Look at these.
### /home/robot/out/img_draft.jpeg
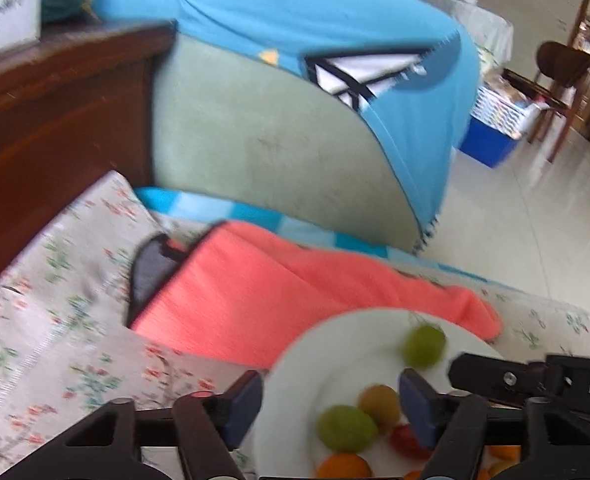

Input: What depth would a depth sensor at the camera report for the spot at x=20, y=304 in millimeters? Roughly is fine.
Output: Approximately 211 millimetres.
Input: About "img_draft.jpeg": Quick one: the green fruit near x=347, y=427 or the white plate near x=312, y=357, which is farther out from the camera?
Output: The white plate.
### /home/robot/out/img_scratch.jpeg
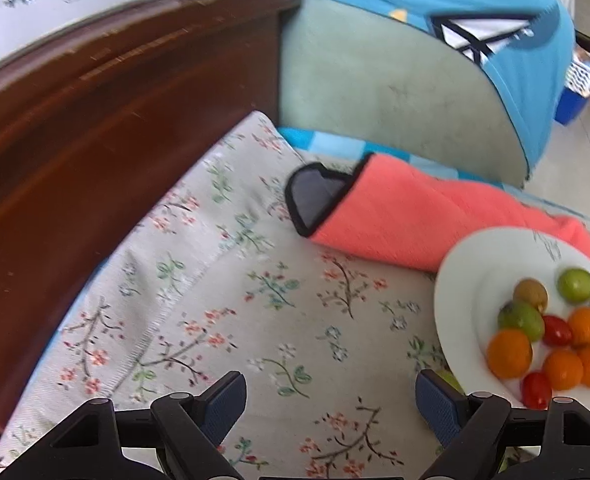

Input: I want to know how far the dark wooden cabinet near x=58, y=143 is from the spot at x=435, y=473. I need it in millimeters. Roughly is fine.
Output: Approximately 231 millimetres.
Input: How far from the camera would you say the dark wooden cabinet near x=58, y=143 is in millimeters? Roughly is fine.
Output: Approximately 180 millimetres.
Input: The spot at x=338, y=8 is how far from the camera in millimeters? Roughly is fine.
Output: Approximately 345 millimetres.
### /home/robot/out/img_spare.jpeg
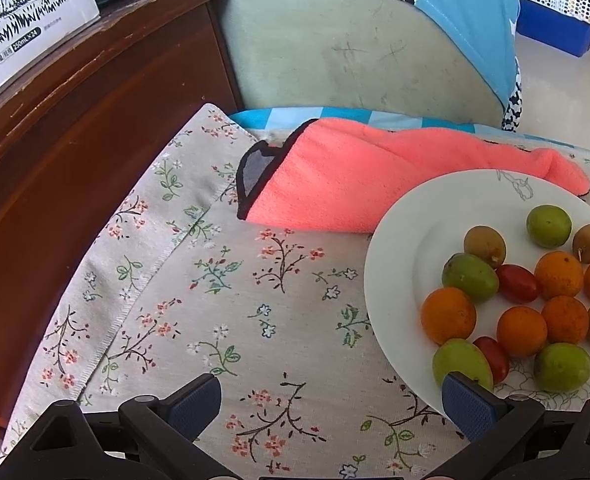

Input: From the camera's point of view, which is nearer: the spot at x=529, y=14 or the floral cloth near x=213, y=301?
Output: The floral cloth near x=213, y=301.
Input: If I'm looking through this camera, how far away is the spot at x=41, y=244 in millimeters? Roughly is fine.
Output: Approximately 240 millimetres.
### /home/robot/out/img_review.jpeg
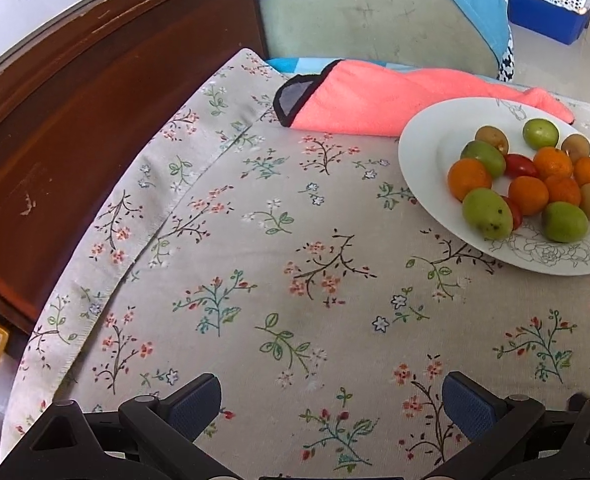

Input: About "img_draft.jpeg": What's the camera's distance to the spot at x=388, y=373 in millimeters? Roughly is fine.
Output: Approximately 234 millimetres.
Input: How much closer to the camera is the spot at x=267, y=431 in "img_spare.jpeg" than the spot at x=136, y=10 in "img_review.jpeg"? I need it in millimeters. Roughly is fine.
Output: 61 millimetres.
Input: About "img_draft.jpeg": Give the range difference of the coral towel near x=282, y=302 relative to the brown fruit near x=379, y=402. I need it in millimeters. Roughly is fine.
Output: Approximately 58 millimetres.
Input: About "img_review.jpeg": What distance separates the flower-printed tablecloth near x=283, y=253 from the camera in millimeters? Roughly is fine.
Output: Approximately 247 millimetres.
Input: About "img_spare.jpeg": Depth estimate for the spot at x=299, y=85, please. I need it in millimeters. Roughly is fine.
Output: Approximately 415 millimetres.
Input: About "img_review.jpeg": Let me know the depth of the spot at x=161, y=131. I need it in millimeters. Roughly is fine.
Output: Approximately 321 millimetres.
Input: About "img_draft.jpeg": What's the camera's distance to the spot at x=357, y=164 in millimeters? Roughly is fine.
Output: Approximately 341 millimetres.
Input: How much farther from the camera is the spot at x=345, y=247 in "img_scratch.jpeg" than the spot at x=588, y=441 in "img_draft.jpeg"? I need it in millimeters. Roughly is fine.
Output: 214 millimetres.
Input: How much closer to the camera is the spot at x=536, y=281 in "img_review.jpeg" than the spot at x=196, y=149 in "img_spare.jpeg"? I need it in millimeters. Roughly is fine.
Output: 149 millimetres.
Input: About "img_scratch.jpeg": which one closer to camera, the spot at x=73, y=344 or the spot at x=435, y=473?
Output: The spot at x=435, y=473.
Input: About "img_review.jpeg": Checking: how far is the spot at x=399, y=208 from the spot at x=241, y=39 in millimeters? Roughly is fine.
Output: Approximately 320 millimetres.
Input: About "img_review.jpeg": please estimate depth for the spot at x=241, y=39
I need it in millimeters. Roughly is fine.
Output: Approximately 420 millimetres.
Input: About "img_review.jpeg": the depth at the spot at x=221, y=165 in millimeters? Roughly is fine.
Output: Approximately 329 millimetres.
